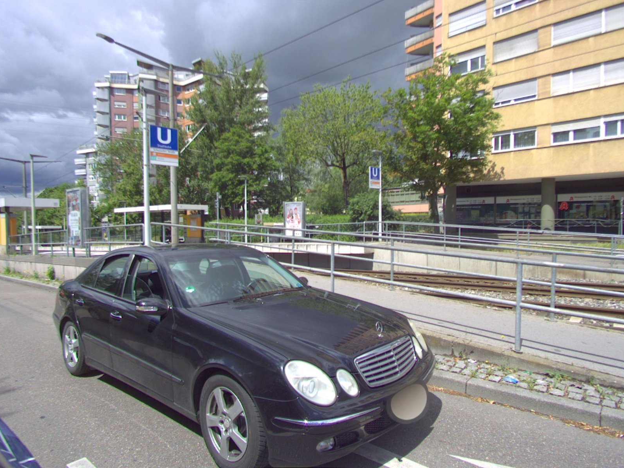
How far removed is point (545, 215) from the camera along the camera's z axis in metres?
23.8

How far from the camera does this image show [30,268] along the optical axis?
15.7 metres

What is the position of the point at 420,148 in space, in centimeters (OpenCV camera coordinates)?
(621, -478, 2243)

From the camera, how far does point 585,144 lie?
2162cm

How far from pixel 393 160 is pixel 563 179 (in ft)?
35.6

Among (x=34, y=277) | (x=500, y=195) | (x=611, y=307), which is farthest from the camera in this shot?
(x=500, y=195)

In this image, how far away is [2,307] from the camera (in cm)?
884

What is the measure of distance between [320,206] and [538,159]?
27.0 m

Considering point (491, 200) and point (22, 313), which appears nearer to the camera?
point (22, 313)

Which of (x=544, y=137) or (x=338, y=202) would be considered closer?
(x=544, y=137)

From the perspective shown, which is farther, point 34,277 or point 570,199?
point 570,199

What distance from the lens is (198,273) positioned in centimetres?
465

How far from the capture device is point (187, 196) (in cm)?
5244

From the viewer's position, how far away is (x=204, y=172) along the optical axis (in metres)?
55.6

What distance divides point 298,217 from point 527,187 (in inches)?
665

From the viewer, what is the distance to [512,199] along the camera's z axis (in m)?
27.4

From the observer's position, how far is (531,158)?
76.9 ft

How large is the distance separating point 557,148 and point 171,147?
21952 mm

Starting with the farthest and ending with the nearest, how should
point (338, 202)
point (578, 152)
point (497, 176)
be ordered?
point (338, 202) > point (497, 176) > point (578, 152)

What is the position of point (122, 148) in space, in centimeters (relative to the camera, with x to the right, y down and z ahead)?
(-3070, -1352, 6237)

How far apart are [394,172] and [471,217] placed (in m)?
8.18

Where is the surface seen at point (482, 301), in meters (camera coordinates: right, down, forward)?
(3.67, 1.42, 8.46)

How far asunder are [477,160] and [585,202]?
726 cm
